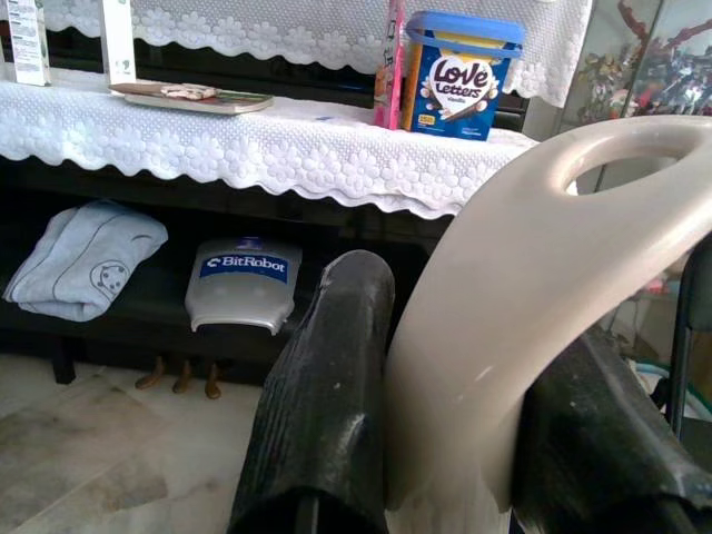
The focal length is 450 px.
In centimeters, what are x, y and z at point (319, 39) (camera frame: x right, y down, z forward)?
(-7.8, -41.6, 82.6)

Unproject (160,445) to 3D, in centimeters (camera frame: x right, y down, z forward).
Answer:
(-43.4, 39.3, 96.0)

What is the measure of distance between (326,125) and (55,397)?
3.039 feet

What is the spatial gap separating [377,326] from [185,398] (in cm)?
115.2

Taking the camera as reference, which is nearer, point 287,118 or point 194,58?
point 287,118

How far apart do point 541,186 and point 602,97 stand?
1149mm

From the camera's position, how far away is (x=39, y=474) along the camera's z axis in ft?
2.862

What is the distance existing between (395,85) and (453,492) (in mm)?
658

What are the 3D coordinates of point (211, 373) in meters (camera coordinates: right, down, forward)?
(-0.372, 0.273, 1.108)

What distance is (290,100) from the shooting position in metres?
0.810

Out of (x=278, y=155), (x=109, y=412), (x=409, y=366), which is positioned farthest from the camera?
(x=109, y=412)

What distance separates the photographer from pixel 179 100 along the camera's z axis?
61.4 cm

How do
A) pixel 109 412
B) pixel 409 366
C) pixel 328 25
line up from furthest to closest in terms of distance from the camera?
1. pixel 109 412
2. pixel 328 25
3. pixel 409 366

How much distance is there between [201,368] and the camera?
3.685 ft

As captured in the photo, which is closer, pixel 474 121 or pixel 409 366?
pixel 409 366

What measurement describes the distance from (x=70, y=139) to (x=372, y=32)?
0.534 meters

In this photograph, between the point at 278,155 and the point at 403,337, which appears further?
the point at 278,155

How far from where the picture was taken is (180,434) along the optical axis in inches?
39.04

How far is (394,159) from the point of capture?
0.638 metres

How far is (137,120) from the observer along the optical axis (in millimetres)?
624

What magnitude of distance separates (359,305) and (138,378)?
1.230m

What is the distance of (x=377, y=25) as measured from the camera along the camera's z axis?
816 mm

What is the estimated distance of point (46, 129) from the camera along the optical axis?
2.064 ft
